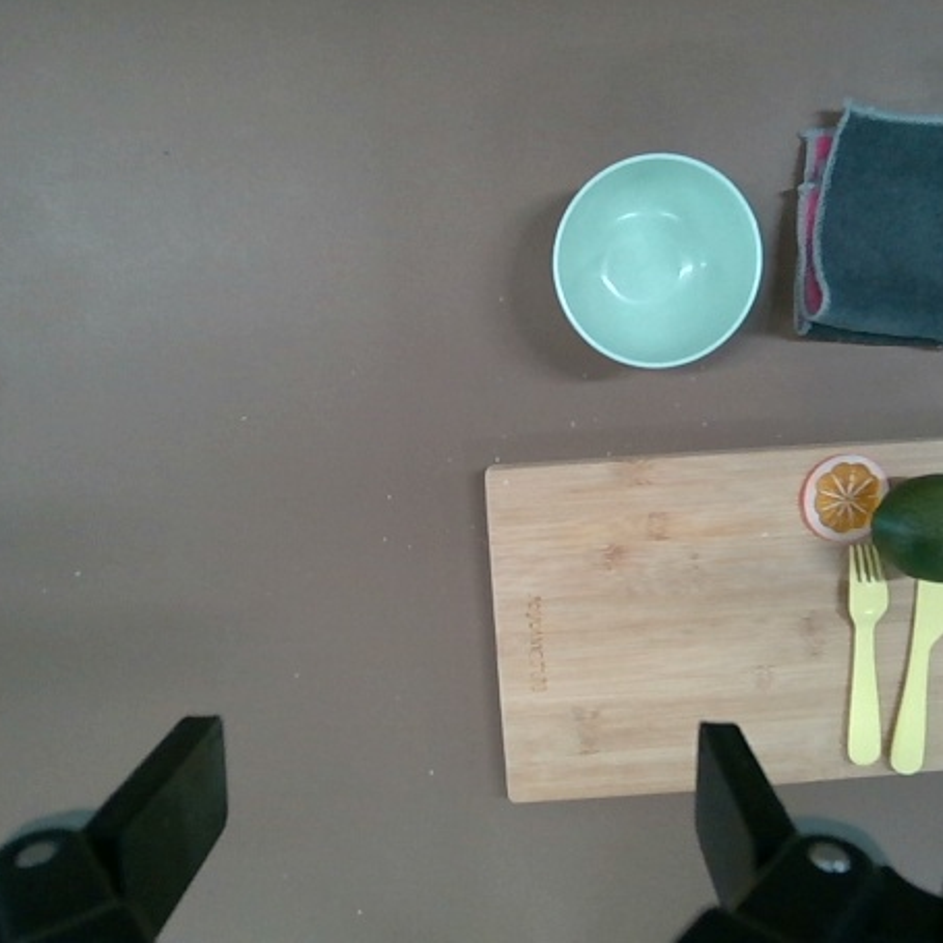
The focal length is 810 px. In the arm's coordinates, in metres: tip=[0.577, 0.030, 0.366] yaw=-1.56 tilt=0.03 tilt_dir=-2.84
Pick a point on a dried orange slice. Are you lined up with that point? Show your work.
Dried orange slice: at (844, 488)
Spot straight below the gripper: (494, 459)
Error right in the image ~ 0.225 m
Error up in the image ~ -0.018 m
Image right, in the arm's axes = (cos(yaw), sin(yaw)) = (cos(-1.56), sin(-1.56)) = (0.011, -1.000)
Image up, in the arm's axes = (-sin(yaw), cos(yaw)) = (1.000, 0.011)
Move = error right * image right + error up * image up = 0.225 * (0.011, -1.000) + (-0.018) * (1.000, 0.011) = (-0.016, -0.225) m
Goal = tip + move = (0.577, 0.030) + (-0.016, -0.225) = (0.561, -0.195) m
Distance to move = sqrt((-0.016)**2 + (-0.225)**2) = 0.226 m
Lined up (within 0.02 m)? 0.226 >= 0.02, so no
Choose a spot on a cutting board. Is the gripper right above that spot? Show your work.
Cutting board: at (670, 595)
Spot straight below the gripper: (494, 459)
Error right in the image ~ 0.115 m
Error up in the image ~ -0.091 m
Image right, in the arm's axes = (cos(yaw), sin(yaw)) = (cos(-1.56), sin(-1.56)) = (0.011, -1.000)
Image up, in the arm's axes = (-sin(yaw), cos(yaw)) = (1.000, 0.011)
Move = error right * image right + error up * image up = 0.115 * (0.011, -1.000) + (-0.091) * (1.000, 0.011) = (-0.090, -0.116) m
Goal = tip + move = (0.577, 0.030) + (-0.090, -0.116) = (0.487, -0.086) m
Distance to move = sqrt((-0.090)**2 + (-0.116)**2) = 0.147 m
Lined up (within 0.02 m)? 0.147 >= 0.02, so no
